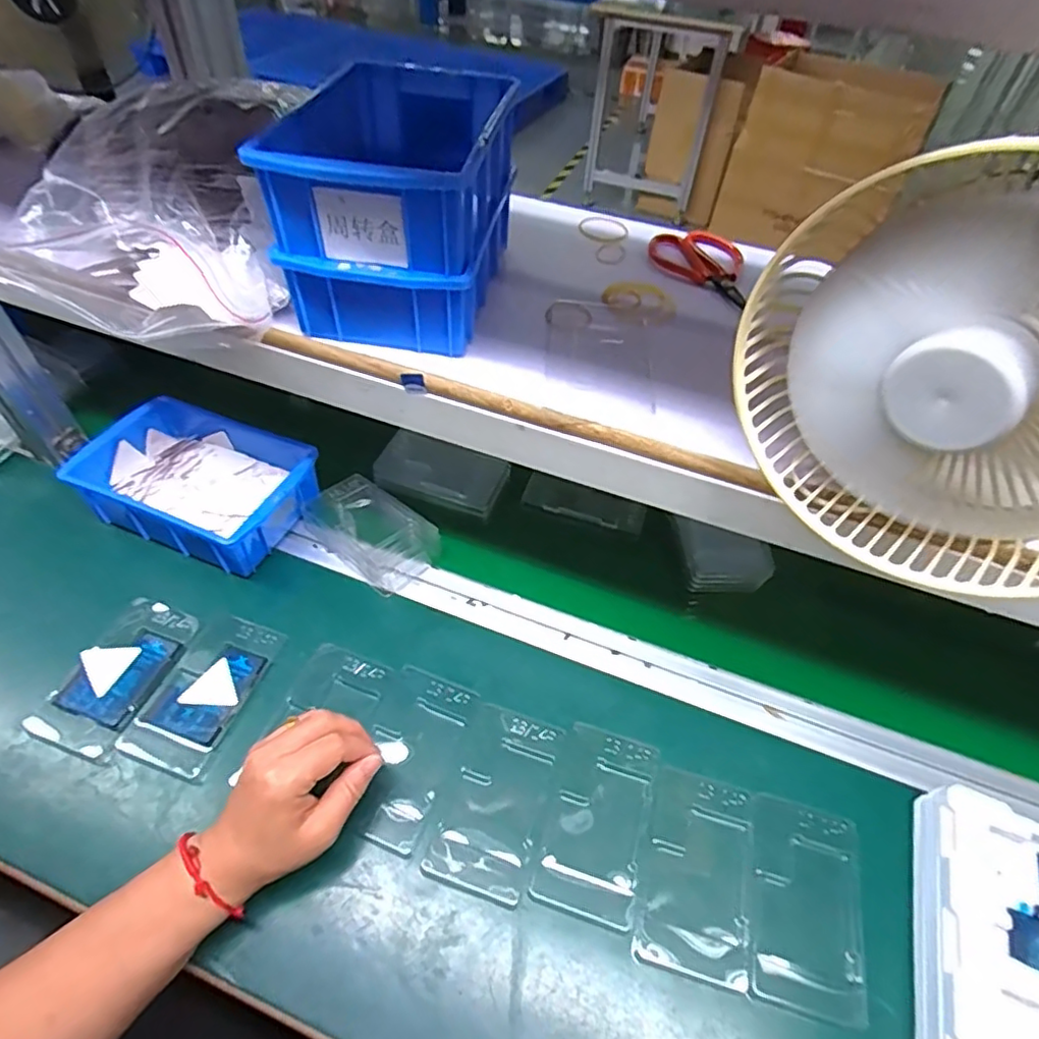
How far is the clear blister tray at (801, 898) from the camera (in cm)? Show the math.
Edges: (809, 807), (809, 1017)
Real span ≈ 14.6 cm
Span in the image = 1017 − 807 = 210 px
Focal length ≈ 610 px
Depth = focal length × real span / span in the image = 610 × 14.6 / 210 = 42.4 cm
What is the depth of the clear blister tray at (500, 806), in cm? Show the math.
Edges: (527, 716), (466, 891)
Real span ≈ 14.0 cm
Span in the image = √((527 − 466)² + (891 − 716)²) = 185 px
Depth = focal length × real span / span in the image = 610 × 14.0 / 185 = 46.2 cm
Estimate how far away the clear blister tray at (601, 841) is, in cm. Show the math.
Edges: (619, 736), (577, 917)
Real span ≈ 13.7 cm
Span in the image = √((619 − 577)² + (917 − 736)²) = 186 px
Depth = focal length × real span / span in the image = 610 × 13.7 / 186 = 44.9 cm
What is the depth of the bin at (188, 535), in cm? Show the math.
Edges: (90, 441), (296, 523)
Real span ≈ 22.1 cm
Span in the image = √((296 − 90)² + (523 − 441)²) = 222 px
Depth = focal length × real span / span in the image = 610 × 22.1 / 222 = 60.7 cm
